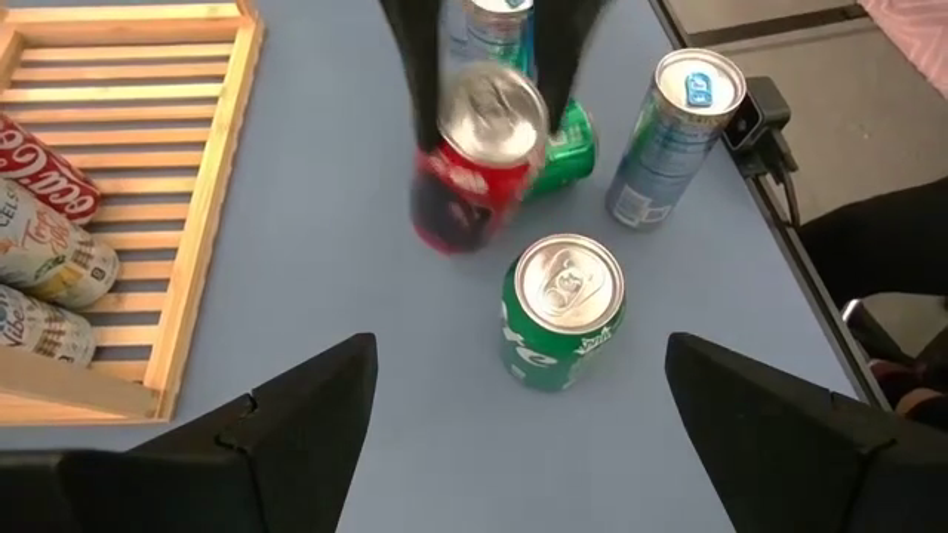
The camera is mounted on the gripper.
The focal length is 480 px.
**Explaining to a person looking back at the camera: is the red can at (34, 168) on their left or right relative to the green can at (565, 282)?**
Right.

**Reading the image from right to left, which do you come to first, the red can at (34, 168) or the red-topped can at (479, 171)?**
The red-topped can.

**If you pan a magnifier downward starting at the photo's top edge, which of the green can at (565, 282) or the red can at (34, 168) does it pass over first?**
The red can.

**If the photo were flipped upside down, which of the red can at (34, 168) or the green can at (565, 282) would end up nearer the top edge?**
The green can.

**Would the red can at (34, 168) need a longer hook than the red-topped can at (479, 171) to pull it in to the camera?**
Yes.

